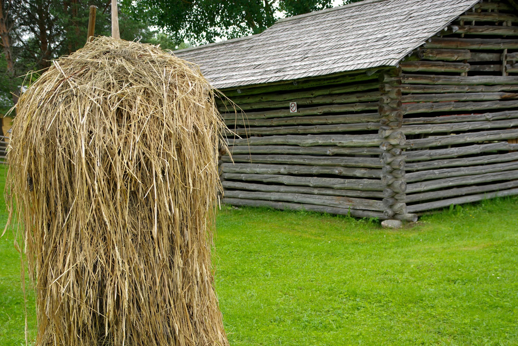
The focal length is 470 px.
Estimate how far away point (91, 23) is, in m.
3.18
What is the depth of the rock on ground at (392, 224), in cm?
843.0
